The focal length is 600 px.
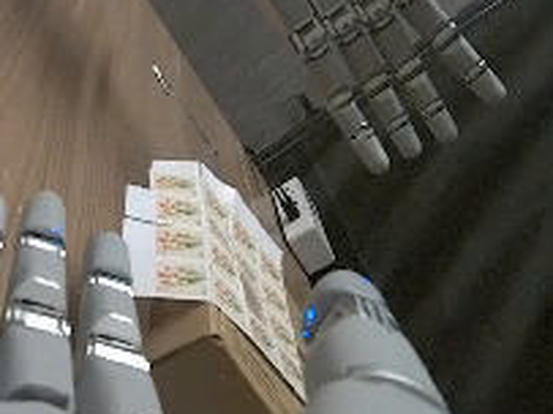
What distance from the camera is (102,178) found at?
1.257ft

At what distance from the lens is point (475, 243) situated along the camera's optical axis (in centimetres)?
84.4

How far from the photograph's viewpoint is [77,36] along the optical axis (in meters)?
0.486

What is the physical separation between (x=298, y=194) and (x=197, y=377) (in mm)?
738

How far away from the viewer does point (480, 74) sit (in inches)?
18.97

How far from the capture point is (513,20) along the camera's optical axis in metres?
1.040

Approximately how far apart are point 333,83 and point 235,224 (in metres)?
0.177

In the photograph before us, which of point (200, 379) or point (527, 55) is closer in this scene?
point (200, 379)

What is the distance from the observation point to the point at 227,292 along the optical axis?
26.2cm

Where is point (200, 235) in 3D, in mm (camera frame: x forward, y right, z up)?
(275, -35, -12)

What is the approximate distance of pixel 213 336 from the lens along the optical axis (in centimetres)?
22.8

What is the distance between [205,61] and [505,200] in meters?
1.345

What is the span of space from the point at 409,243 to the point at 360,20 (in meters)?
0.481

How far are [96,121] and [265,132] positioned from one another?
170.8cm

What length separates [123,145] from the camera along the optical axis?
46.0 cm

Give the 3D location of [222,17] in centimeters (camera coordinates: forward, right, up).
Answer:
(198.5, -18.8, 54.7)

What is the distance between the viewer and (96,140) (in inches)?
16.11

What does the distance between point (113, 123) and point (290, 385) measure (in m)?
0.262

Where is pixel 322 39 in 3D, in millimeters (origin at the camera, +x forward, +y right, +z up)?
(451, 25, 104)
